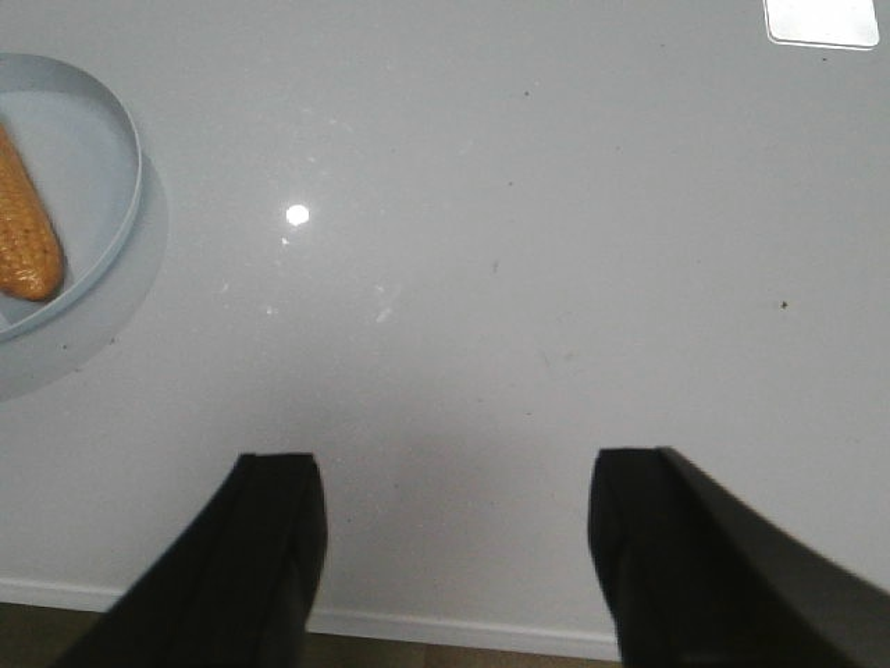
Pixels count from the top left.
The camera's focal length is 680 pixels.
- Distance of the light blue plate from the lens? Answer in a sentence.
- The depth is 39.9cm.
